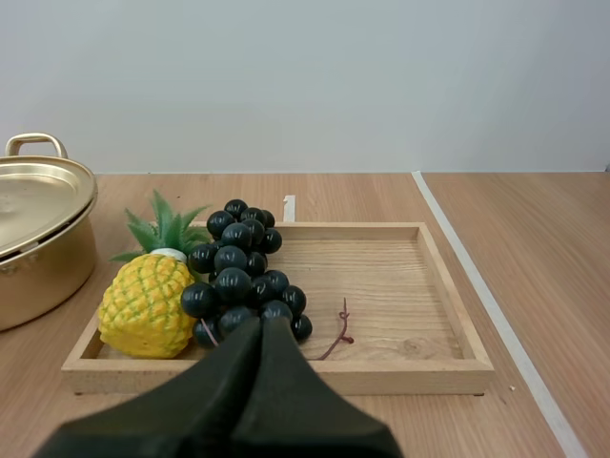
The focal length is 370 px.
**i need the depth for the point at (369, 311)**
That's 27.5 cm.

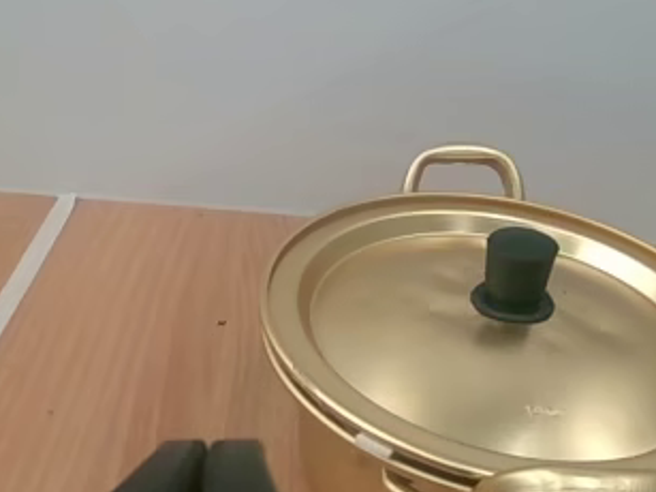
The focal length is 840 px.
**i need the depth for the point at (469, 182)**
That's 48.6 cm.

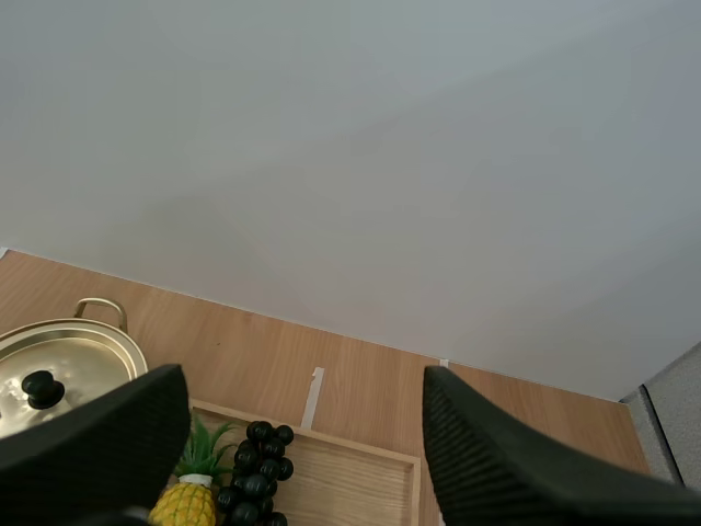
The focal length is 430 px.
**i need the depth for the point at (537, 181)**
That's 37.8 cm.

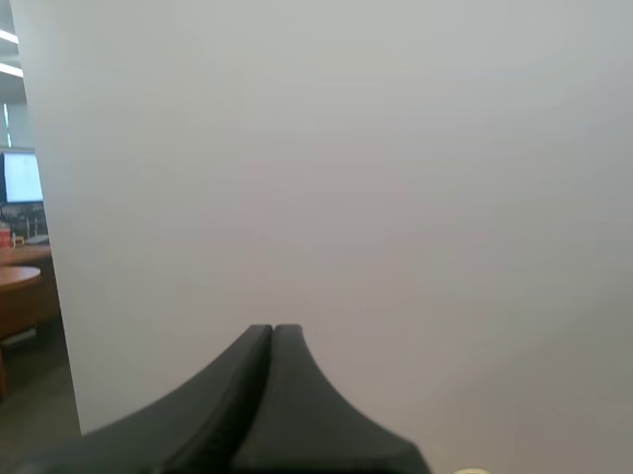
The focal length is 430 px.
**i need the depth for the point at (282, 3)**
That's 49.6 cm.

